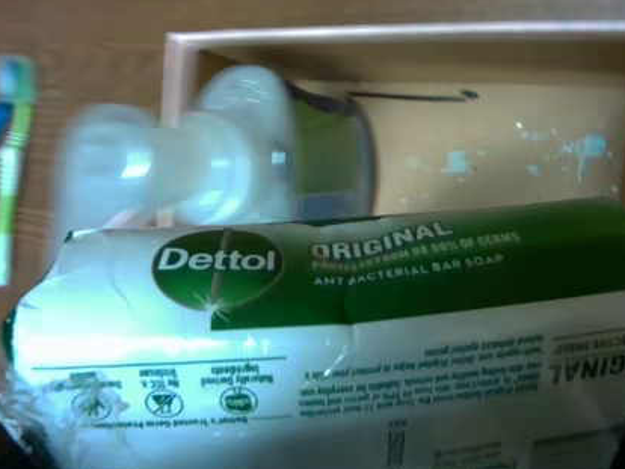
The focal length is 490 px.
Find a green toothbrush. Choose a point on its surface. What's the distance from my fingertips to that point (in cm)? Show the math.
Where the fingertips would meet: pixel (350, 384), depth ≈ 9.5 cm
Green toothbrush: pixel (15, 86), depth ≈ 37.5 cm
Forward = object depth − fingertip depth = 37.5 − 9.5 = 28.0 cm
Right of the fingertips ≈ -26.0 cm
Down from the fingertips ≈ -12.6 cm
Distance = √(forward² + right² + down²) = √(28.0² + (-26.0)² + (-12.6)²) = 40.2 cm
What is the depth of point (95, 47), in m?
0.357
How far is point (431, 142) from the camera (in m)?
0.265
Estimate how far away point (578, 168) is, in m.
0.239
